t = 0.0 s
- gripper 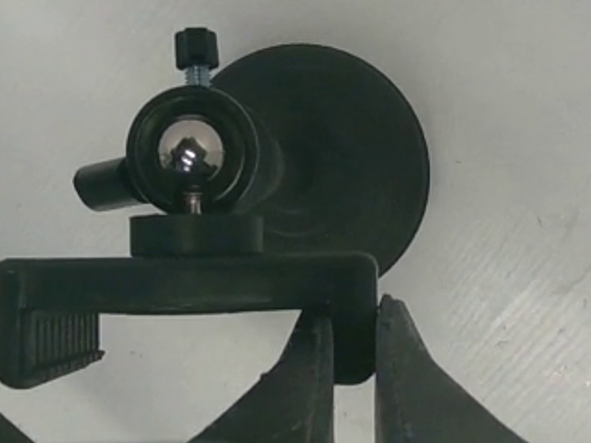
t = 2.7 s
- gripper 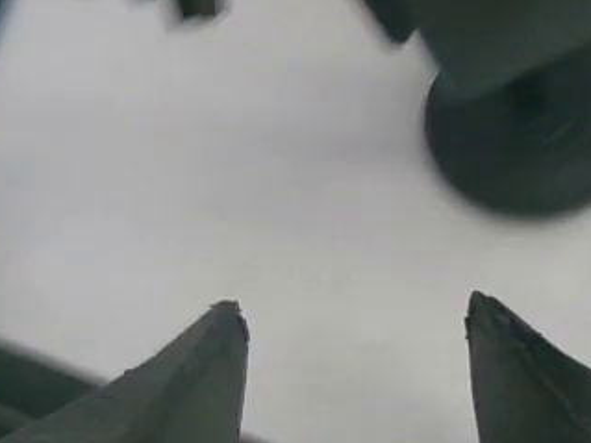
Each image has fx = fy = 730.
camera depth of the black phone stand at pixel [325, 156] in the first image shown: 30 centimetres.
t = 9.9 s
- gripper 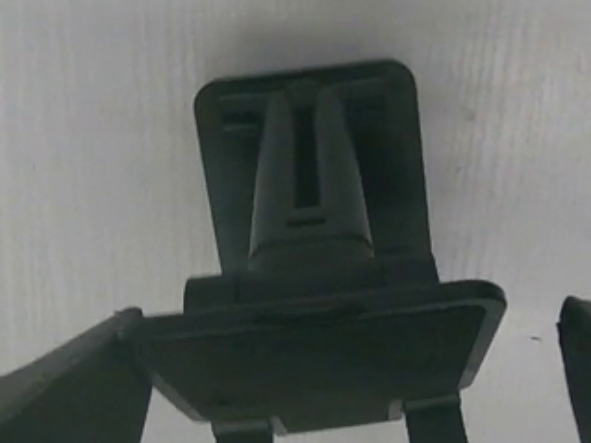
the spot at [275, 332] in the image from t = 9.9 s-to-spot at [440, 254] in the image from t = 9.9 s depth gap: 12 centimetres.
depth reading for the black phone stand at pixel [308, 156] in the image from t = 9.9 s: 17 centimetres.
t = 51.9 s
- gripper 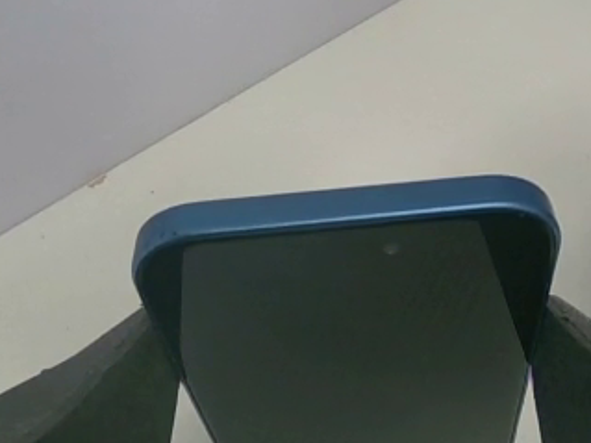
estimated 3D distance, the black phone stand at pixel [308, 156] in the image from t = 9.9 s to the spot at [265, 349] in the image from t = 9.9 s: 6 centimetres.
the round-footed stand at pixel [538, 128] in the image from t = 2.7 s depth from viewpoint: 34 centimetres.
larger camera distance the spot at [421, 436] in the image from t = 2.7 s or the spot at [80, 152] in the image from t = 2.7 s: The spot at [80, 152] in the image from t = 2.7 s.
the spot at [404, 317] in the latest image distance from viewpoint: 13 centimetres.
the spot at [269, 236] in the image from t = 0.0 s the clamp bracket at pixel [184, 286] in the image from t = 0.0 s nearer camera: The clamp bracket at pixel [184, 286] in the image from t = 0.0 s.
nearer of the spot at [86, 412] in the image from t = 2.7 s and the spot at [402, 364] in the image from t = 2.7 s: The spot at [86, 412] in the image from t = 2.7 s.
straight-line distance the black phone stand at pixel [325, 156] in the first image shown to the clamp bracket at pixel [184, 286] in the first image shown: 18 centimetres.
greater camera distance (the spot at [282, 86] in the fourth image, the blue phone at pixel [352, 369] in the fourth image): The spot at [282, 86] in the fourth image.
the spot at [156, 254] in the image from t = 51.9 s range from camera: 12 centimetres.
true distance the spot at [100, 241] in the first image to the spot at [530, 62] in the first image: 21 centimetres.
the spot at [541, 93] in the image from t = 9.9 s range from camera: 22 centimetres.
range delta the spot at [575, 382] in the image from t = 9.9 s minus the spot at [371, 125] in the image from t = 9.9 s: -9 centimetres.
